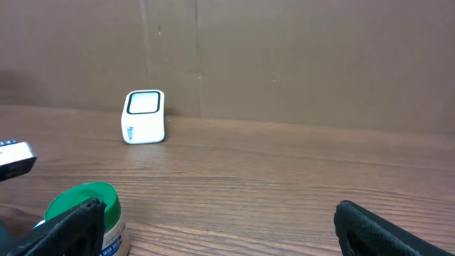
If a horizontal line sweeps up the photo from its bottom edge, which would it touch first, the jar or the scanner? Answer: the jar
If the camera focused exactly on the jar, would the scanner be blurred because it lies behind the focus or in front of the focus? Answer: behind the focus
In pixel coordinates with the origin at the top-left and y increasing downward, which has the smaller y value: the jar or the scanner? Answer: the scanner
